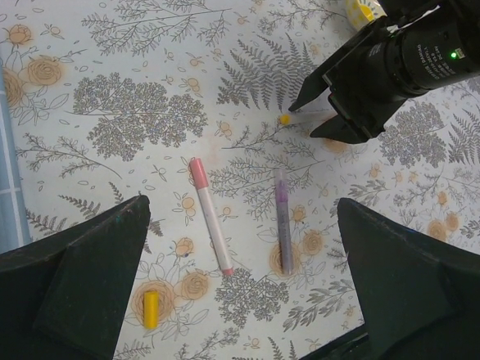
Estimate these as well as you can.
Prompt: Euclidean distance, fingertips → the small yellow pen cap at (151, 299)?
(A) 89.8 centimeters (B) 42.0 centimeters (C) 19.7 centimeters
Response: C

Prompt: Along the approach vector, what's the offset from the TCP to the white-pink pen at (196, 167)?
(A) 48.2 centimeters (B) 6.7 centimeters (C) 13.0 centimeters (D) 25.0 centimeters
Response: C

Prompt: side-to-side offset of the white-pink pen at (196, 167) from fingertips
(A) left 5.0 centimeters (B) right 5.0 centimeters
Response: A

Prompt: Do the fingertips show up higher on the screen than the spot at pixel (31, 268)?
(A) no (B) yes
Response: B

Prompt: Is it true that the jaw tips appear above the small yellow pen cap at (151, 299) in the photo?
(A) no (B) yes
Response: B

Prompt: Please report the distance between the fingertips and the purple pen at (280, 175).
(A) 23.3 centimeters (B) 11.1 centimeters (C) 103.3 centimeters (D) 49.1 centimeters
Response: A

